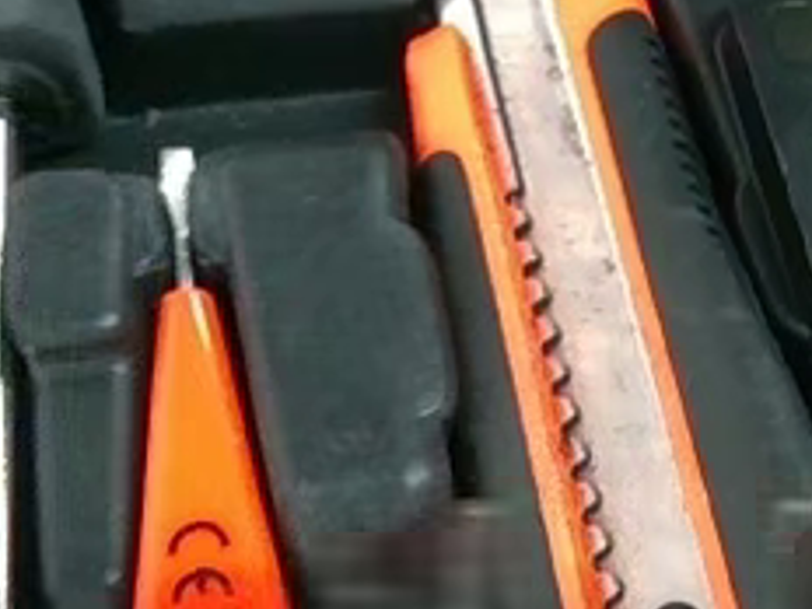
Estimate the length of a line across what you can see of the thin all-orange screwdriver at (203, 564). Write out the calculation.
Actual span: about 1.3 cm
Edge pixels: (141, 560), (281, 569)
Span in pixels = sqrt((281 - 141)^2 + (569 - 560)^2) = 140 px
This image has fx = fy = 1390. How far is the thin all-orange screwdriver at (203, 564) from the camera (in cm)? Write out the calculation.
Distance = focal length * actual span / span in pixels = 1390 * 1.3 / 140 = 12.9 cm
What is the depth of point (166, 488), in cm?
13.2
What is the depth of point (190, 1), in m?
0.16
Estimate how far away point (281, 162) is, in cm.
14.5
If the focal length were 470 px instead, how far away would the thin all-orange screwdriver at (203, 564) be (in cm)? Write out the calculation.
Distance = focal length * actual span / span in pixels = 470 * 1.3 / 140 = 4.4 cm
